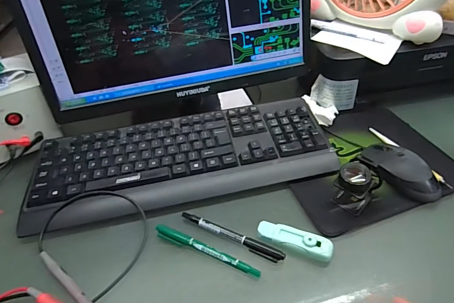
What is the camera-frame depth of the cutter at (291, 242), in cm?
38.0
